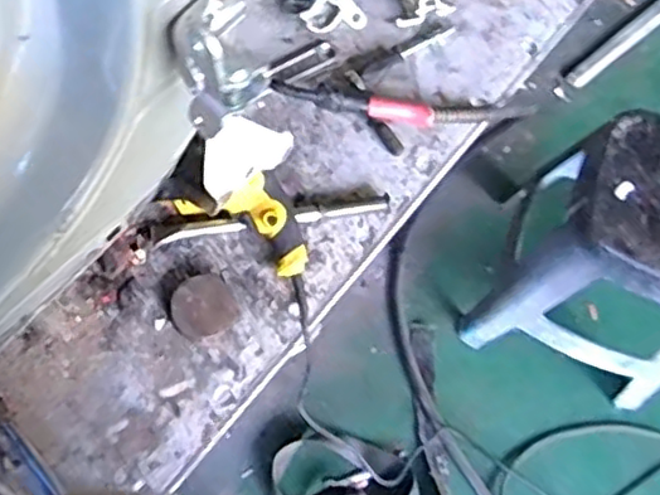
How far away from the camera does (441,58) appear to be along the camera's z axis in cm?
123.0

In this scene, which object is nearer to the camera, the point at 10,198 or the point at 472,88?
the point at 10,198

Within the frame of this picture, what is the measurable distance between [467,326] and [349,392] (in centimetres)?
27.2

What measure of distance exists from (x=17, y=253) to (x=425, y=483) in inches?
43.57

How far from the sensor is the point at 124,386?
0.991 metres

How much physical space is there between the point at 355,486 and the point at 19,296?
102.6 centimetres

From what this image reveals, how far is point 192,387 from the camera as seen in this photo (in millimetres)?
1004

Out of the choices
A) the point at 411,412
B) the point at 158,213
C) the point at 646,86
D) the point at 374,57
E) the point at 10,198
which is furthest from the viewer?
the point at 646,86

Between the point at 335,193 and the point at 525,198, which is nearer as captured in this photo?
the point at 335,193

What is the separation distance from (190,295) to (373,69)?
0.456 m

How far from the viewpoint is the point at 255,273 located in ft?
3.506

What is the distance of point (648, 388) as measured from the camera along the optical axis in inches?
60.95

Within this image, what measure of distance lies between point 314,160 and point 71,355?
426 mm

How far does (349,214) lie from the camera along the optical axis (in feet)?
3.669

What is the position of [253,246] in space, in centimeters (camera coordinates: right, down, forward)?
(-10.4, -0.2, 108.4)

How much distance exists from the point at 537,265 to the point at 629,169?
0.716 feet

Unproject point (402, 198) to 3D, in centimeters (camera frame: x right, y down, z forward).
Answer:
(10.3, -7.2, 115.5)

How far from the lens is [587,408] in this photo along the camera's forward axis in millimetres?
1614

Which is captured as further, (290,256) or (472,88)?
(472,88)

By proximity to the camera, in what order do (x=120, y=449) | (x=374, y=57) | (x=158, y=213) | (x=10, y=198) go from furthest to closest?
(x=374, y=57) → (x=158, y=213) → (x=120, y=449) → (x=10, y=198)

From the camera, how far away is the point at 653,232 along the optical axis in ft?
4.169

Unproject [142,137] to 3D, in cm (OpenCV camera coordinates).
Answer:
(-13.2, -7.7, 54.9)

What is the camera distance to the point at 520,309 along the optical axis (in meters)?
1.460
